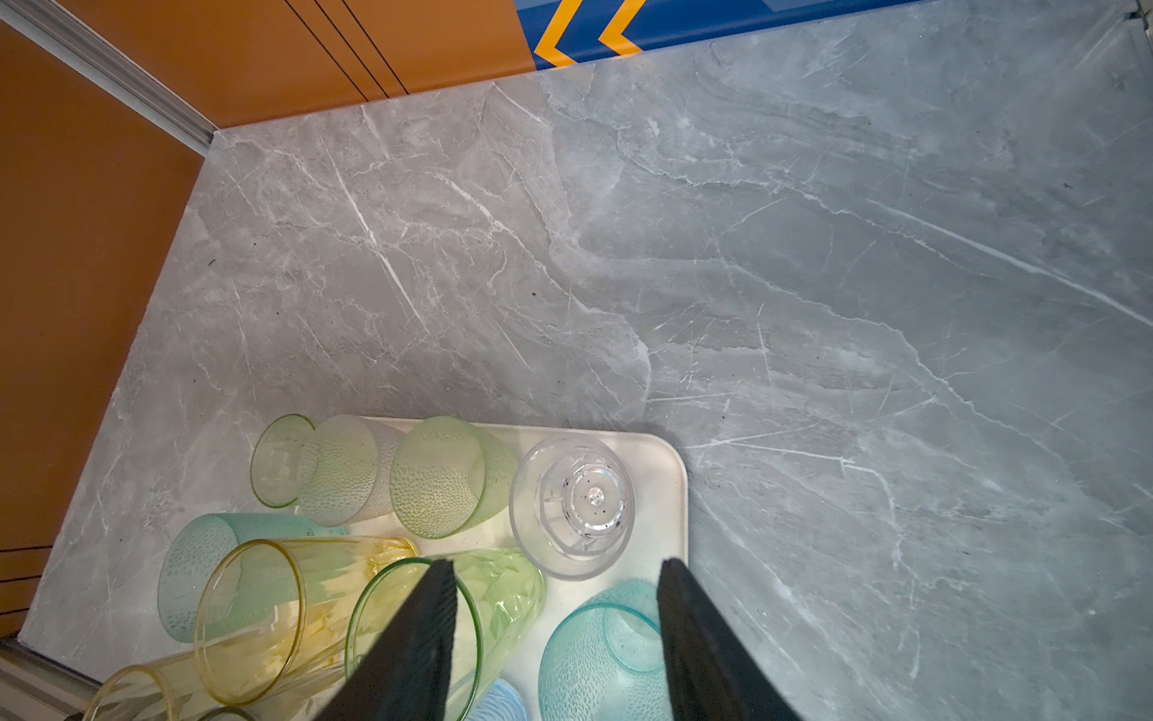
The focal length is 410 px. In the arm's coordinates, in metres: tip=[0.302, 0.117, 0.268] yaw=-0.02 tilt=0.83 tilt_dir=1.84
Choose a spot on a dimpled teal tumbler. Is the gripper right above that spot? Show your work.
Dimpled teal tumbler: at (602, 662)
Where the gripper would land: (651, 518)
Gap right in the picture: about -0.020 m
Gap up in the picture: about -0.061 m
Picture right, in the arm's axes = (cos(yaw), sin(yaw)) = (cos(-0.02), sin(-0.02)) = (1.000, -0.020)
Picture up, in the arm's axes = (-sin(yaw), cos(yaw)) = (0.020, 1.000)
Move = gap right * picture right + gap up * picture up = -0.020 * (1.000, -0.020) + (-0.061) * (0.020, 1.000) = (-0.021, -0.061) m
Goal = tip + move = (0.302, 0.117) + (-0.021, -0.061) = (0.281, 0.056) m
Length of the move = sqrt((-0.021)^2 + (-0.061)^2) = 0.065 m
Lined up (within 0.02 m)? 0.065 >= 0.02, so no
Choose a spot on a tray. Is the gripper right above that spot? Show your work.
Tray: at (654, 464)
Where the gripper would land: (651, 518)
Gap right in the picture: about 0.005 m
Gap up in the picture: about 0.039 m
Picture right, in the arm's axes = (cos(yaw), sin(yaw)) = (cos(-0.02), sin(-0.02)) = (1.000, -0.020)
Picture up, in the arm's axes = (-sin(yaw), cos(yaw)) = (0.020, 1.000)
Move = gap right * picture right + gap up * picture up = 0.005 * (1.000, -0.020) + 0.039 * (0.020, 1.000) = (0.006, 0.039) m
Goal = tip + move = (0.302, 0.117) + (0.006, 0.039) = (0.308, 0.156) m
Length of the move = sqrt(0.006^2 + 0.039^2) = 0.039 m
Lined up (within 0.02 m)? 0.039 >= 0.02, so no
